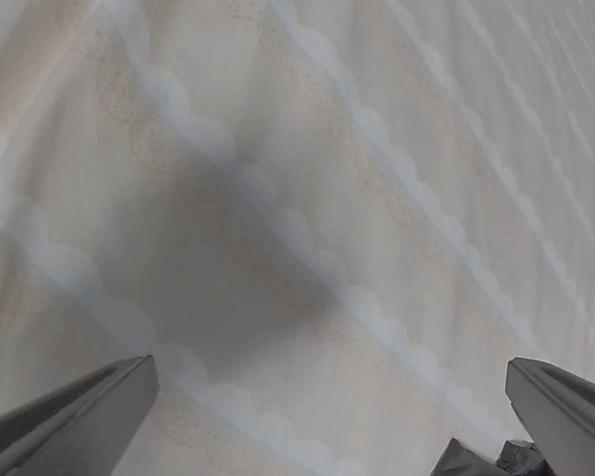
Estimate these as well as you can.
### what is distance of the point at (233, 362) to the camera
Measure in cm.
Roughly 16.6 cm

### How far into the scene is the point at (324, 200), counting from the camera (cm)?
Roughly 18.7 cm

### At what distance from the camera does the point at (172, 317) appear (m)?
Roughly 0.154 m

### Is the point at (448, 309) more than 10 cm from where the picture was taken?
Yep

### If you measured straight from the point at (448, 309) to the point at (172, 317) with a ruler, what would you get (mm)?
Roughly 166 mm

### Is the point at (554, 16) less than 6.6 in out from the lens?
Nope

